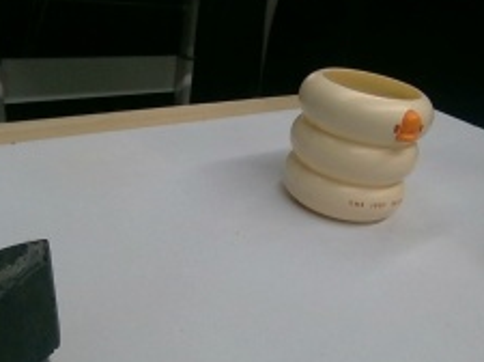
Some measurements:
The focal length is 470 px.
(1) Does the cream holder at (364, 119) fit in 5.2 in of space side to side?
Solution: yes
